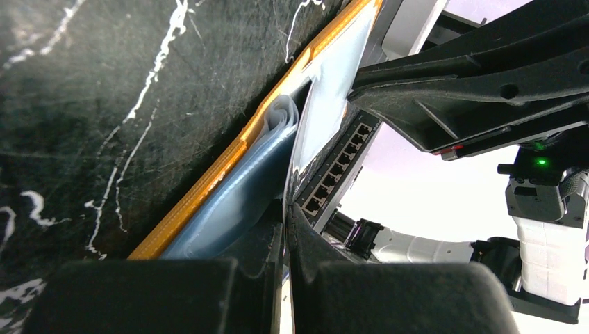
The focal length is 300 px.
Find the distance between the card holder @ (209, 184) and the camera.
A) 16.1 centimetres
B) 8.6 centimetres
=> B
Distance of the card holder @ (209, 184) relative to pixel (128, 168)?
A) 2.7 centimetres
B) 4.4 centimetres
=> A
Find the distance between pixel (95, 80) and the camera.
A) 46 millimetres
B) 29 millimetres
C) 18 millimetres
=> A
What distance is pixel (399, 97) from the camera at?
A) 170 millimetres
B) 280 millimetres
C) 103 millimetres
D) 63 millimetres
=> A
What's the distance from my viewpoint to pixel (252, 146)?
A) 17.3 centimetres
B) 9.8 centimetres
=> B
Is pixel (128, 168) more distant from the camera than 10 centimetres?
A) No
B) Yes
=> A
